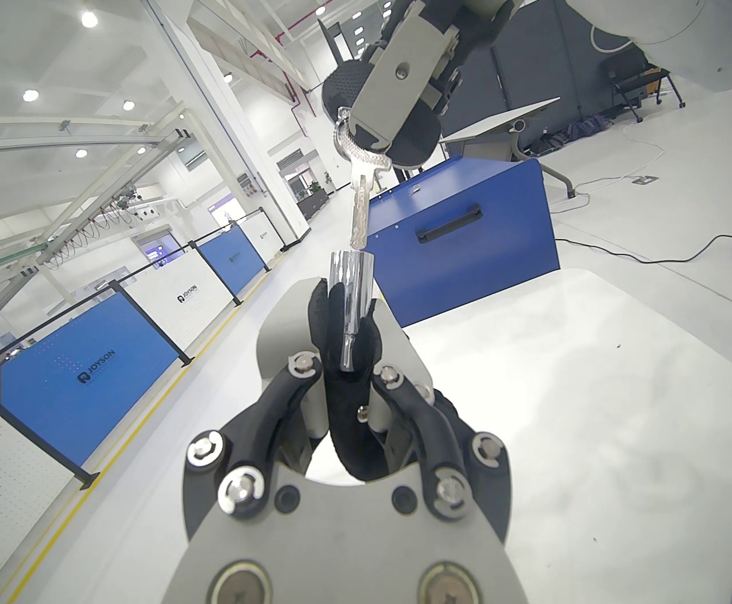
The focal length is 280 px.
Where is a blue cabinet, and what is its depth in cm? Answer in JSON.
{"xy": [458, 234], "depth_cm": 60.2}
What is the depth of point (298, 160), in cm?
722.0
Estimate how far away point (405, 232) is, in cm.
62.1
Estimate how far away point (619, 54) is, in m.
2.623
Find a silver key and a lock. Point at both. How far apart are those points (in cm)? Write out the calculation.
Silver key: pixel (361, 194), depth ≈ 12.6 cm
Lock: pixel (352, 297), depth ≈ 11.1 cm
Gap across the image ≈ 4.8 cm
Depth gap = 12.6 - 11.1 = 1.5 cm
Distance = √(gap across the image² + depth gap²) = √(4.8² + 1.5²) = 5.0 cm
